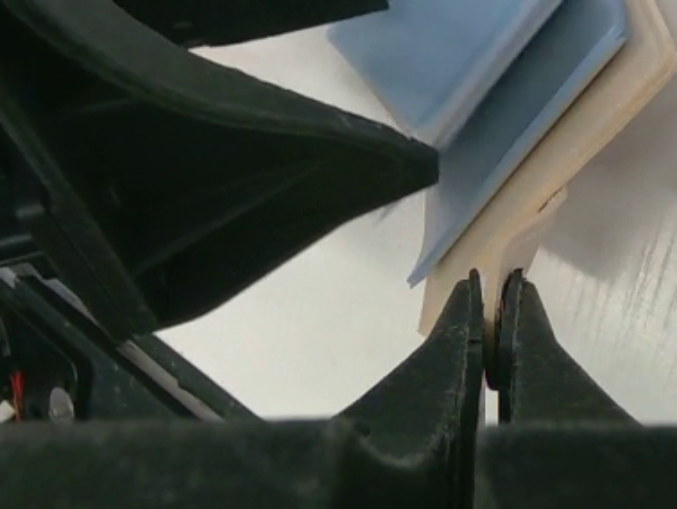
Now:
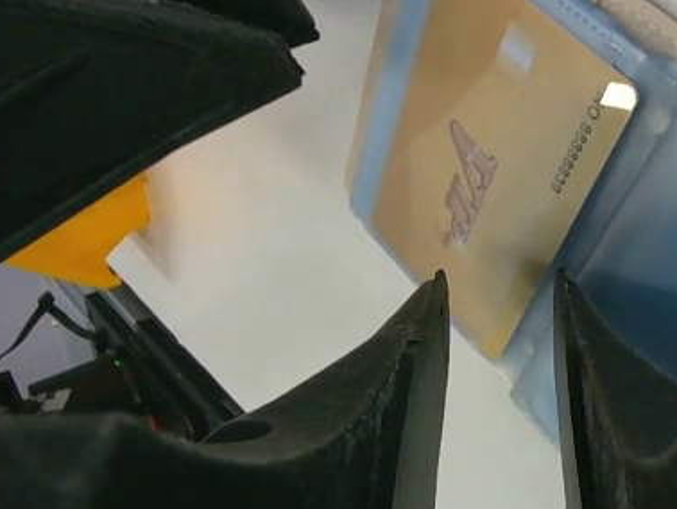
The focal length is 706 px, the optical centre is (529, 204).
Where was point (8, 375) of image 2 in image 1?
out of view
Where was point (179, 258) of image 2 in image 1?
hidden
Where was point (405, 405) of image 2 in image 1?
on the gripper
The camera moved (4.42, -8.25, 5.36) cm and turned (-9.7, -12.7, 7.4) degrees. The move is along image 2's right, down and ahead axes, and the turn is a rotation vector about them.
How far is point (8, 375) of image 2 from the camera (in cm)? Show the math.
Match in image 1: out of view, so can't triangulate
Depth ≈ 44.3 cm
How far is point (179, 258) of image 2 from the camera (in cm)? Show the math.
Match in image 1: hidden, so can't triangulate
Depth ≈ 36.5 cm
